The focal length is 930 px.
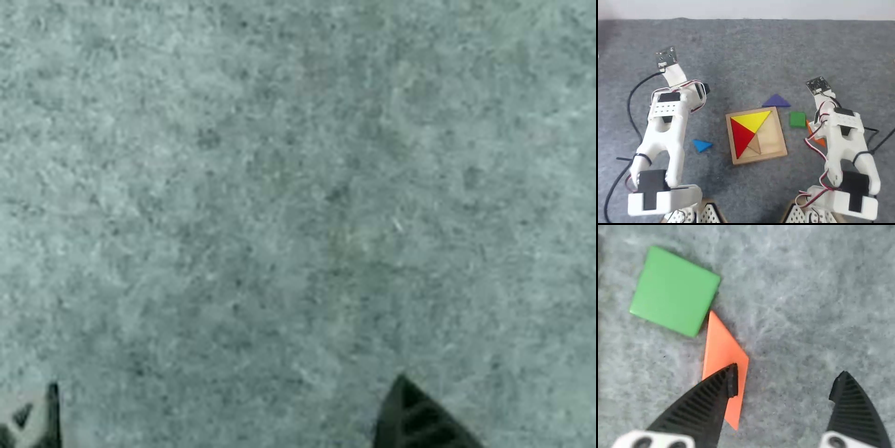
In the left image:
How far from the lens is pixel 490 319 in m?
0.180

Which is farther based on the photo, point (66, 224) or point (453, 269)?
point (453, 269)

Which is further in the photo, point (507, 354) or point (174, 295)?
point (507, 354)

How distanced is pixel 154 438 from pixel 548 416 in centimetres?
7.5

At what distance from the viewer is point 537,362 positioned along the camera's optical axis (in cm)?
18.2

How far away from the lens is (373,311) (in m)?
0.172

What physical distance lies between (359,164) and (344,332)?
0.102 ft

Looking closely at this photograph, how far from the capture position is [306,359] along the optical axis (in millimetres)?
166

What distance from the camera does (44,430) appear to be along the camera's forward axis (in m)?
0.110

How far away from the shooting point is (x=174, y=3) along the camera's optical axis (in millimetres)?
169

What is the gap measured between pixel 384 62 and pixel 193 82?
37 mm

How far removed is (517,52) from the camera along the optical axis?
19.0 cm

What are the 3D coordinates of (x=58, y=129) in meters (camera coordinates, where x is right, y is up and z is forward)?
(-0.041, 0.016, 0.157)

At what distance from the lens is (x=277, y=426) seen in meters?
0.163

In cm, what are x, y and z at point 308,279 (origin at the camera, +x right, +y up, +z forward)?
(0.2, -1.0, 16.9)

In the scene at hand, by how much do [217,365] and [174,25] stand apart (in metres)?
0.061

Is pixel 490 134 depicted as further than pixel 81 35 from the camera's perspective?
Yes

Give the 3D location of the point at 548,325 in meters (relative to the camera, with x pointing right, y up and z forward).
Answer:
(0.046, -0.019, 0.184)

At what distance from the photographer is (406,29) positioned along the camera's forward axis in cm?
18.3

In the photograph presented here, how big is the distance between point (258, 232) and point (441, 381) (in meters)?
0.043

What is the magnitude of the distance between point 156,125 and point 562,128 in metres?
0.079
